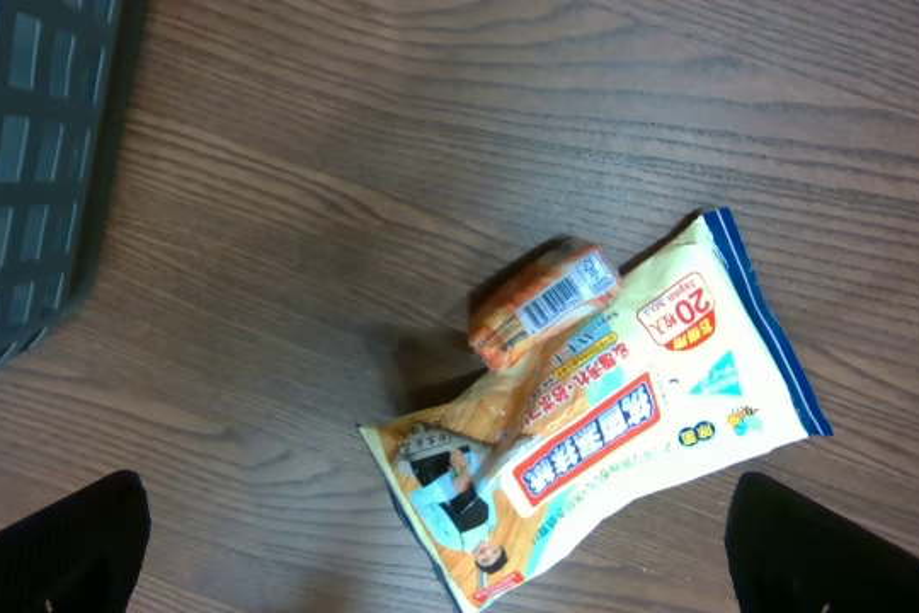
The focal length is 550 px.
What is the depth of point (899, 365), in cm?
29.9
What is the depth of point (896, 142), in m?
0.279
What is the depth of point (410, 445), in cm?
26.8
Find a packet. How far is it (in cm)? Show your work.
Location: (657, 392)
Endpoints: (396, 509), (775, 320)
Span in pixels = sqrt((775 - 396)^2 + (509 - 320)^2) = 424 px
Actual span: about 22.1 cm
Depth = focal length * actual span / span in pixels = 550 * 22.1 / 424 = 28.7 cm
